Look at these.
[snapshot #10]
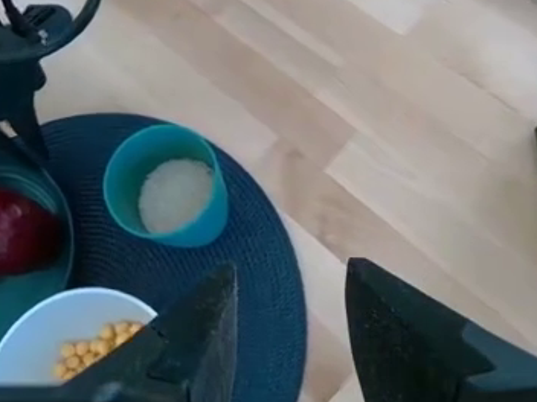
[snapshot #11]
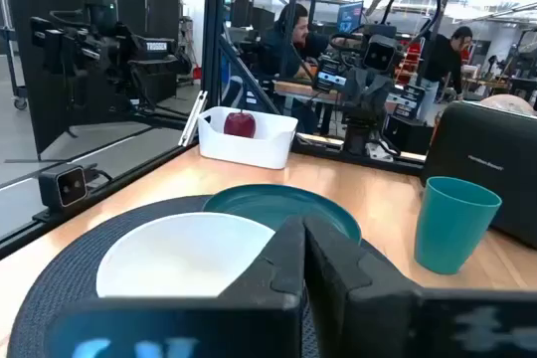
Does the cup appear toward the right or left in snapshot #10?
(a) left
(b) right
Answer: a
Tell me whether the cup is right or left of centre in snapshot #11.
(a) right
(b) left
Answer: a
